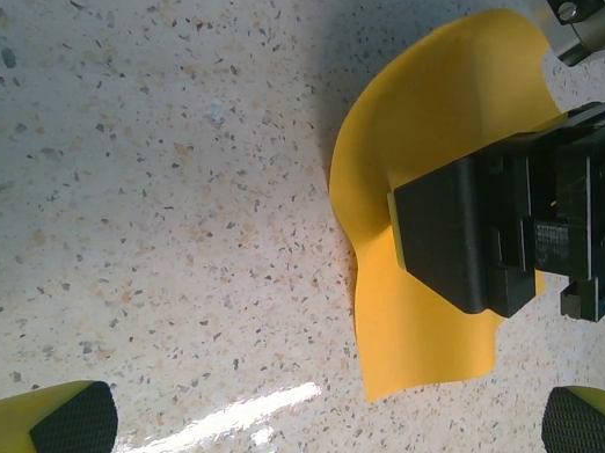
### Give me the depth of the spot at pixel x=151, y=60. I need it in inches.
about 6.2 inches

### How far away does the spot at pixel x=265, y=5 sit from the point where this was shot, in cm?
about 18.1 centimeters

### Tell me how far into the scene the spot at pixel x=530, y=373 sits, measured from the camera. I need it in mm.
about 294 millimeters

